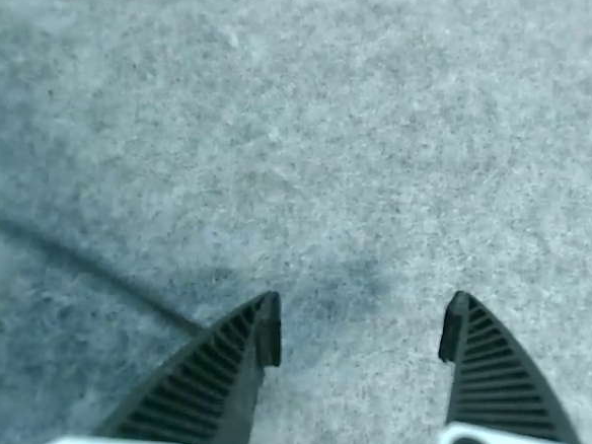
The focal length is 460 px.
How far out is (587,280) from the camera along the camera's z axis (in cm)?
15.3

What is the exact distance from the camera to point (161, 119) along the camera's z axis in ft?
0.50

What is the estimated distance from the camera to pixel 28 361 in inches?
5.14

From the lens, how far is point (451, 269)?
14.9 centimetres

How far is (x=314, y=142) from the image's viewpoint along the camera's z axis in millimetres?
156

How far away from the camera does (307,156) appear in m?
0.15

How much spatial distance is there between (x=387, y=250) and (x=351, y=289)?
18 millimetres

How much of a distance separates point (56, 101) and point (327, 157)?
9.0 centimetres

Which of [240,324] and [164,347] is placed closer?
[240,324]

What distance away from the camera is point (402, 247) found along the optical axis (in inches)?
5.90

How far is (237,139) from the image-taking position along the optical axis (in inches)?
6.04

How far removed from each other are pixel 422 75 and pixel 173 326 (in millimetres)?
122

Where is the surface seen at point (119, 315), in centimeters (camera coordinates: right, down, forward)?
(-5.1, 2.7, 13.6)

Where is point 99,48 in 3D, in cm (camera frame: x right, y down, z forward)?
(-6.6, -5.9, 15.7)

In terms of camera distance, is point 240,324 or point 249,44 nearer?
point 240,324

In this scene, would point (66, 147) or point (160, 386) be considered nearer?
point (160, 386)

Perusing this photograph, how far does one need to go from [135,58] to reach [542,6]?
0.16 metres
